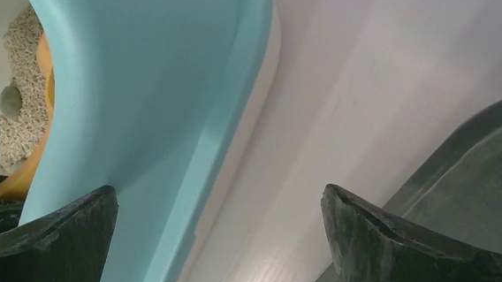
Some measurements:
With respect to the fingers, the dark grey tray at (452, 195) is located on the right.
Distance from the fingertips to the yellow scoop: 181 millimeters.
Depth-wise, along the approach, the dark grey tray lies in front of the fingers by 20 millimeters.
